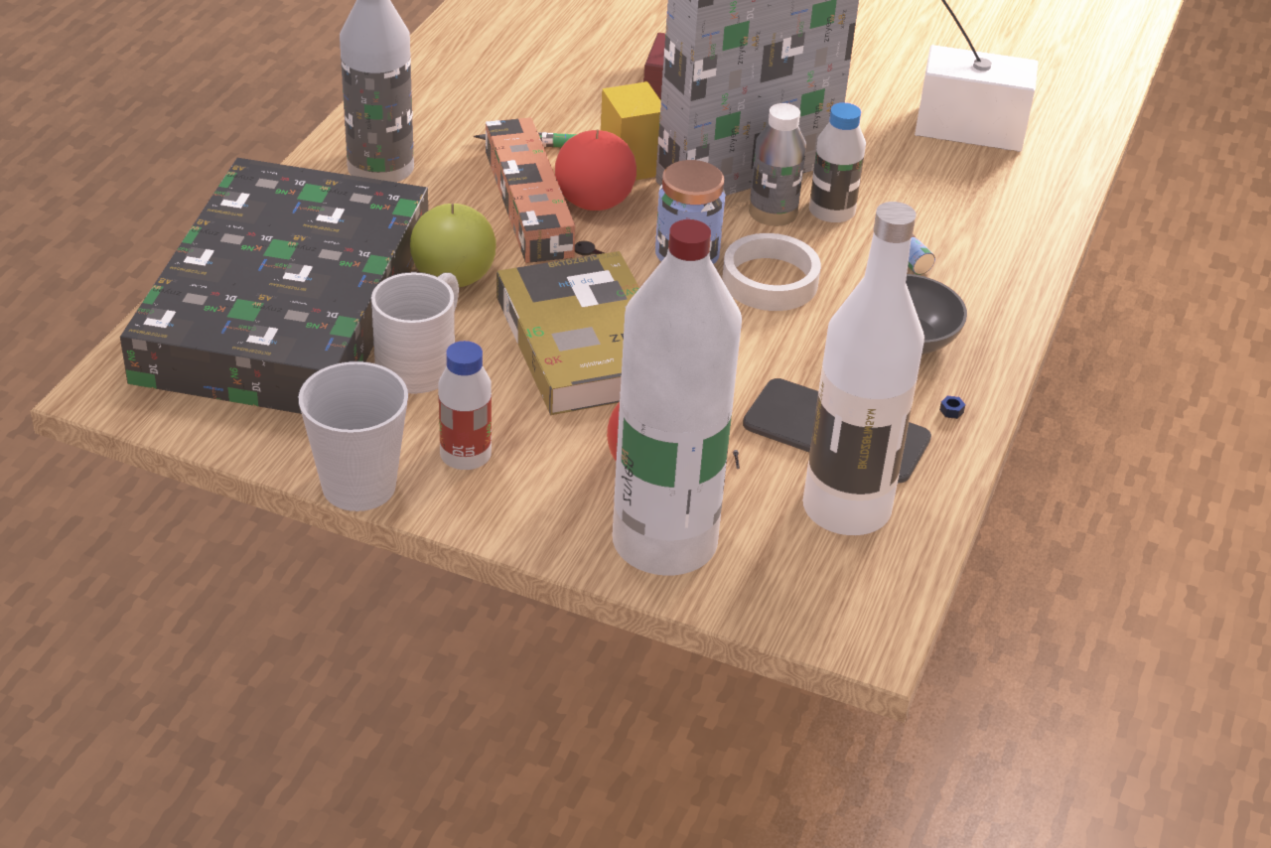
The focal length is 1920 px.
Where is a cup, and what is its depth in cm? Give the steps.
Location: (359, 454)
Endpoints: (344, 363), (382, 505)
Span in the image = √((382 − 344)² + (505 − 363)²) = 147 px
Physical span ≈ 12.2 cm
Depth = focal length × physical span / span in the image = 1920 × 12.2 / 147 = 159.3 cm
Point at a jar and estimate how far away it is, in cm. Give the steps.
Location: (690, 200)
Endpoints: (658, 209), (723, 213)
Span in the image = √((723 − 658)² + (213 − 209)²) = 65 px
Physical span ≈ 6.1 cm
Depth = focal length × physical span / span in the image = 1920 × 6.1 / 65 = 180.2 cm
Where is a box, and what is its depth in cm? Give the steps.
Location: (529, 191)
Endpoints: (502, 199), (556, 180)
Span in the image = √((556 − 502)² + (199 − 180)²) = 57 px
Physical span ≈ 5.7 cm
Depth = focal length × physical span / span in the image = 1920 × 5.7 / 57 = 192.0 cm
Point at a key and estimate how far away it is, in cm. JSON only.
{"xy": [586, 248], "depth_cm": 189.1}
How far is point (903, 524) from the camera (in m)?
1.622
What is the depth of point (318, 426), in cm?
153.2
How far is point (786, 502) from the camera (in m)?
1.635
